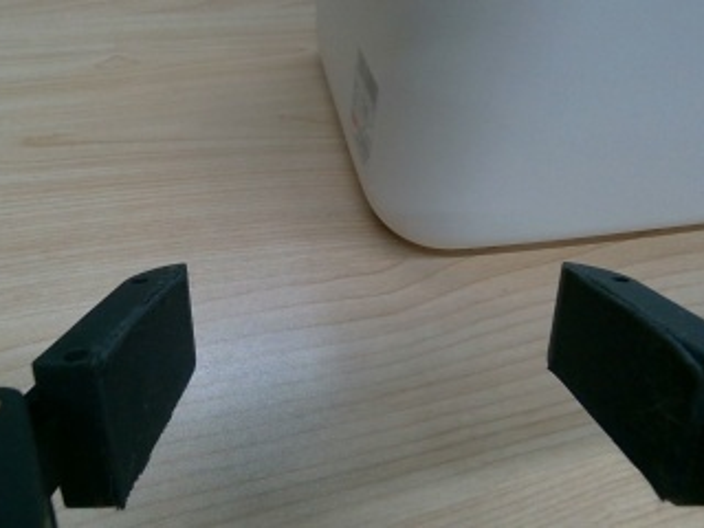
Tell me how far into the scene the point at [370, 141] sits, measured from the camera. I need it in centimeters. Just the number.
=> 17.1
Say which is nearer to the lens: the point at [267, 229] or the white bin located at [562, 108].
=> white bin located at [562, 108]
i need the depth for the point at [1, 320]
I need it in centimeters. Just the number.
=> 15.8
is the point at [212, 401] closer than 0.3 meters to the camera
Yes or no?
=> yes
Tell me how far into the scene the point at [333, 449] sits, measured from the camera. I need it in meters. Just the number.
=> 0.149
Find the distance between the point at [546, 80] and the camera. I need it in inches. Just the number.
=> 4.9
